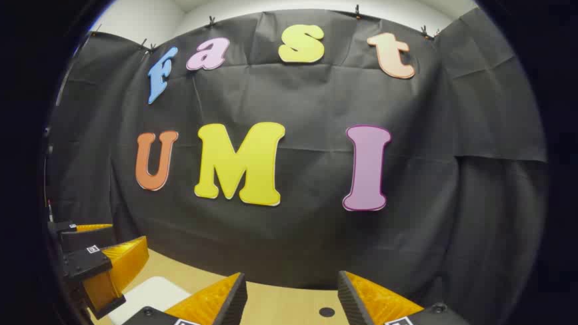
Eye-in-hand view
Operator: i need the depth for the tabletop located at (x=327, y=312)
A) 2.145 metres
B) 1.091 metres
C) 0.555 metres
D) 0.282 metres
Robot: C
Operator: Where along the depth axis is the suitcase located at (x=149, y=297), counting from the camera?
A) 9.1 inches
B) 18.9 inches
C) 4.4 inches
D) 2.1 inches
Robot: B
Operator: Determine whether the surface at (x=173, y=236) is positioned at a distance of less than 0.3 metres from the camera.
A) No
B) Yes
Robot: A
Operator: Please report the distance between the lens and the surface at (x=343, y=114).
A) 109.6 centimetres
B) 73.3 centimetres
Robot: B
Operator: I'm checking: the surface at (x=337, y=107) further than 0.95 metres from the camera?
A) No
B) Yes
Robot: A
